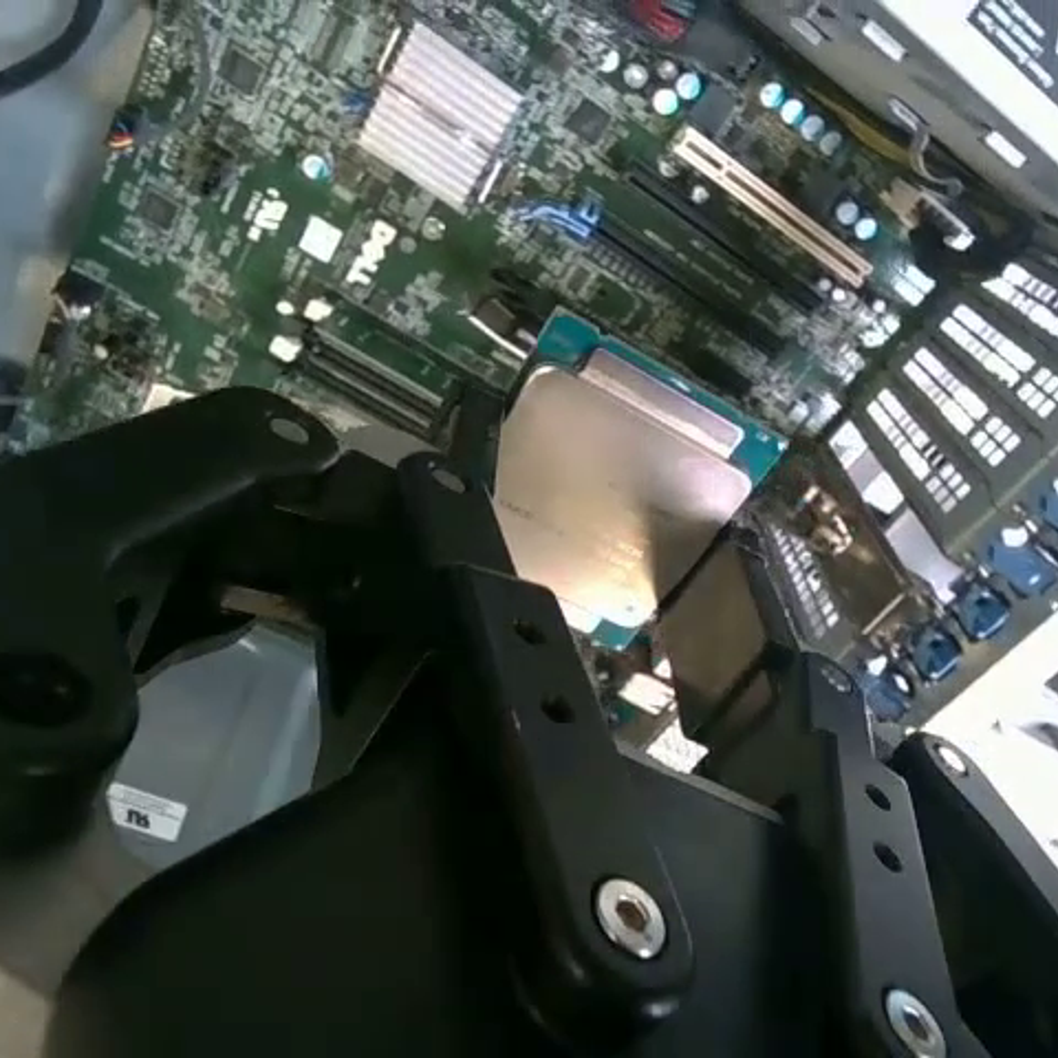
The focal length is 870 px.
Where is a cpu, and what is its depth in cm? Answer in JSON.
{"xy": [613, 490], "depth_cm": 14.3}
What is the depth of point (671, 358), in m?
0.35
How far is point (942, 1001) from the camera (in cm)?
7.0
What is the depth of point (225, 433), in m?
0.10
